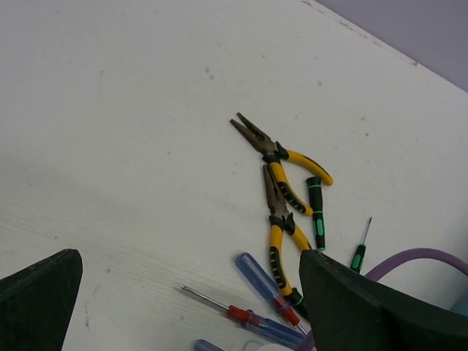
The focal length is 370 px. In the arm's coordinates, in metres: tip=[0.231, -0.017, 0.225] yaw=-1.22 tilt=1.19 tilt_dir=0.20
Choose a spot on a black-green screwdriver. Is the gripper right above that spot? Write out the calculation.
Black-green screwdriver: at (360, 253)
Where the gripper would land: (119, 296)
Gap right in the image ≈ 0.309 m
Gap up in the image ≈ 0.059 m
Image right, in the arm's axes = (cos(yaw), sin(yaw)) = (cos(-1.22), sin(-1.22)) = (0.344, -0.939)
Image up, in the arm's axes = (-sin(yaw), cos(yaw)) = (0.939, 0.344)
Move = gap right × image right + gap up × image up = 0.309 × (0.344, -0.939) + 0.059 × (0.939, 0.344) = (0.162, -0.270) m
Target = tip + move = (0.231, -0.017) + (0.162, -0.270) = (0.393, -0.287) m
Distance to move = √(0.162² + (-0.270)²) = 0.315 m
Lined up (within 0.02 m)? 0.315 ≥ 0.02, so no
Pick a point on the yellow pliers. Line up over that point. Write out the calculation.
Yellow pliers: at (274, 154)
Where the gripper would land: (119, 296)
Gap right in the image ≈ 0.186 m
Gap up in the image ≈ 0.183 m
Image right, in the arm's axes = (cos(yaw), sin(yaw)) = (cos(-1.22), sin(-1.22)) = (0.344, -0.939)
Image up, in the arm's axes = (-sin(yaw), cos(yaw)) = (0.939, 0.344)
Move = gap right × image right + gap up × image up = 0.186 × (0.344, -0.939) + 0.183 × (0.939, 0.344) = (0.236, -0.112) m
Target = tip + move = (0.231, -0.017) + (0.236, -0.112) = (0.467, -0.129) m
Distance to move = √(0.236² + (-0.112)²) = 0.261 m
Lined up to begin with (within 0.02 m)? 0.261 ≥ 0.02, so no
